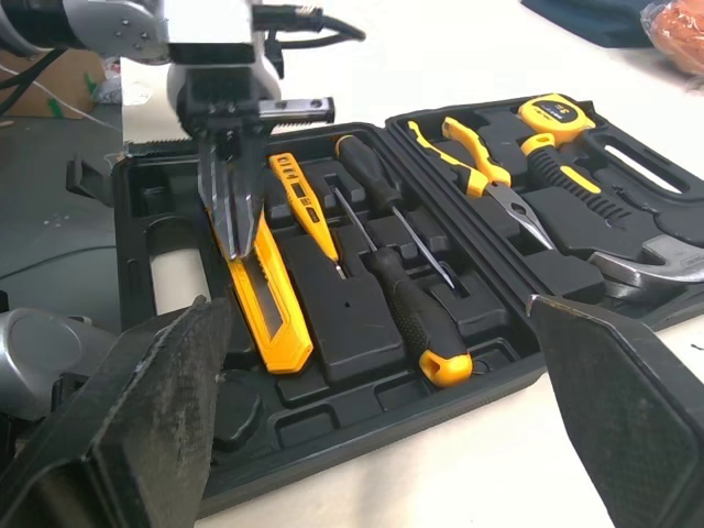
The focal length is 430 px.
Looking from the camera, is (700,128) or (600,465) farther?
(700,128)

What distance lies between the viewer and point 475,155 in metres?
0.313

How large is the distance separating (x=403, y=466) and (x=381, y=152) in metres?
0.213

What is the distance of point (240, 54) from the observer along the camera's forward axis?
0.194 m

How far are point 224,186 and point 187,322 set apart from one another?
0.162m

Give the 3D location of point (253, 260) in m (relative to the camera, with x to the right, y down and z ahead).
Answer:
(-0.052, -0.001, 0.231)

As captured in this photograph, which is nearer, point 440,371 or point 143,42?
point 440,371

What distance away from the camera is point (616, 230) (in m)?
0.259

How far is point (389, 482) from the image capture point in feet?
0.577

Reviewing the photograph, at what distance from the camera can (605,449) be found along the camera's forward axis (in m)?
0.072

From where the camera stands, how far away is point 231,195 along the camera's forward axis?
22.5cm

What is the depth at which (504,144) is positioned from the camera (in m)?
0.327

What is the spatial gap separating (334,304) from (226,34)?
130 millimetres

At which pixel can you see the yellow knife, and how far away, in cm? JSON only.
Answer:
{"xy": [275, 318], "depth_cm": 20.7}

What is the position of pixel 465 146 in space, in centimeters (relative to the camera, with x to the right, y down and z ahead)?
(8.8, -8.9, 33.0)

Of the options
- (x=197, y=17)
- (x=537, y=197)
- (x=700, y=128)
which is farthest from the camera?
(x=700, y=128)

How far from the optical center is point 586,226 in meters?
0.260

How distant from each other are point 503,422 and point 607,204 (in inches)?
6.56
